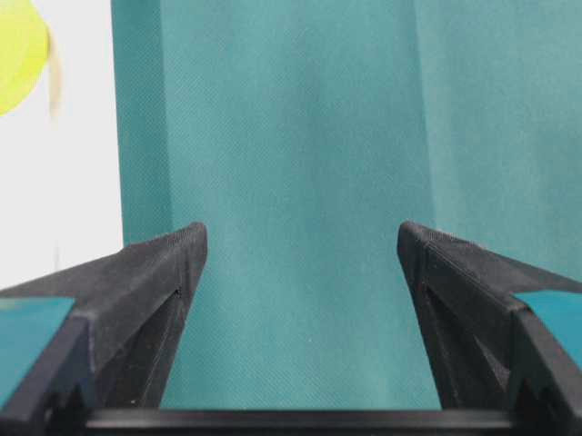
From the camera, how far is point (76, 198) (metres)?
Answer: About 0.254 metres.
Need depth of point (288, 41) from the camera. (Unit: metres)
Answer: Around 0.265 metres.
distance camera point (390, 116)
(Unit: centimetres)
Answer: Point (390, 116) sits about 26.0 centimetres away.
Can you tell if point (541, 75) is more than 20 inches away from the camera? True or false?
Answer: False.
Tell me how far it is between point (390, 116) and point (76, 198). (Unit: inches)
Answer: Approximately 5.7 inches.
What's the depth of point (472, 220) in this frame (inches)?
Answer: Its depth is about 9.9 inches.
